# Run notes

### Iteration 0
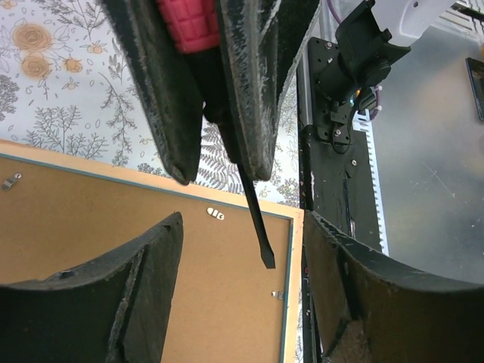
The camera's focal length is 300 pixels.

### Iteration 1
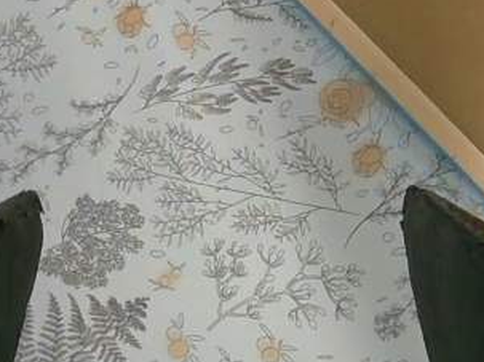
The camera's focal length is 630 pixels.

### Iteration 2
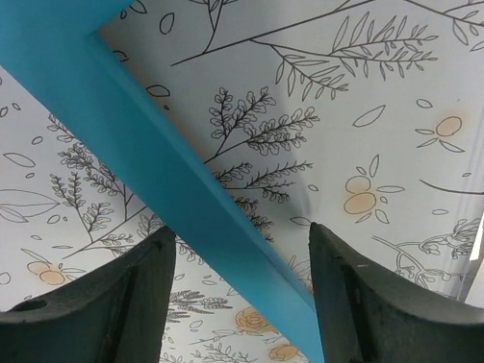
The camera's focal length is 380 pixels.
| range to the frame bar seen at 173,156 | 117 millimeters |
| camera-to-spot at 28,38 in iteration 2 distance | 95 millimeters |
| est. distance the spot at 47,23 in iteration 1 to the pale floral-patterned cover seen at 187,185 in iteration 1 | 141 millimeters |
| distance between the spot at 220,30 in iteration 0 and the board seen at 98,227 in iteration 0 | 296 millimeters |
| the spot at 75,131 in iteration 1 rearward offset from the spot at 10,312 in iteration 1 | 272 millimeters |
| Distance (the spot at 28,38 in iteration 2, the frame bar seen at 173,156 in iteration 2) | 48 millimeters |
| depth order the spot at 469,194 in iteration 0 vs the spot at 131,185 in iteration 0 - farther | the spot at 469,194 in iteration 0 |
